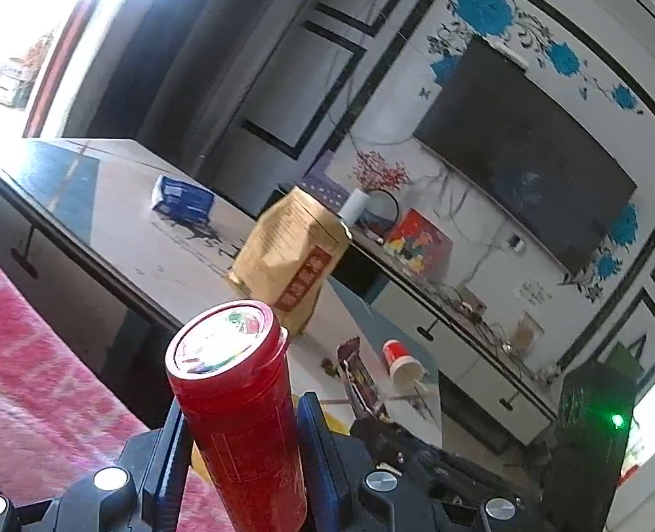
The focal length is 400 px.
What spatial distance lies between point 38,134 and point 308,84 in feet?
4.977

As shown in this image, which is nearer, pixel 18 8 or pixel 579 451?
pixel 579 451

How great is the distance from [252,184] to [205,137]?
45.2 centimetres

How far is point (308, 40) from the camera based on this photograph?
217.9cm

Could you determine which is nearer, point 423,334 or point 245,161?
point 423,334

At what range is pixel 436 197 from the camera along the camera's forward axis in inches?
87.45

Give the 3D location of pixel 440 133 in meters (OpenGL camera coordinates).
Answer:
(0.642, 0.730, -2.097)

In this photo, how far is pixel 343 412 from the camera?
0.704 m

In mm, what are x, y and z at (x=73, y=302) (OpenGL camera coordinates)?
(-498, -64, -681)

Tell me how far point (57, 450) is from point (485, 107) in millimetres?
2328

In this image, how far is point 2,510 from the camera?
0.047m

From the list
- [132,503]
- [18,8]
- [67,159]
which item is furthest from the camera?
[18,8]

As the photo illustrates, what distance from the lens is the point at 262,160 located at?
2.385m

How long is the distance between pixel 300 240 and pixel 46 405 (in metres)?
0.567

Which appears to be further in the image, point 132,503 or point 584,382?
point 584,382

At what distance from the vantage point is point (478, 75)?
77.72 inches

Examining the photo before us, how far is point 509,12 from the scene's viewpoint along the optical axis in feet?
6.237

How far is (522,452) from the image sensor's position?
2.092 metres

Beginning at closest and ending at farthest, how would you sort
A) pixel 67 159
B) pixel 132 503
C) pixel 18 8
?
pixel 132 503, pixel 67 159, pixel 18 8

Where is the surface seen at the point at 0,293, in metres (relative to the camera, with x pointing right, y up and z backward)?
(-0.281, -0.018, -0.267)

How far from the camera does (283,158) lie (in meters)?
2.366

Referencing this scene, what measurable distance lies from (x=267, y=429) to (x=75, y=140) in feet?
4.109

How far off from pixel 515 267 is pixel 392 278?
32.52 inches
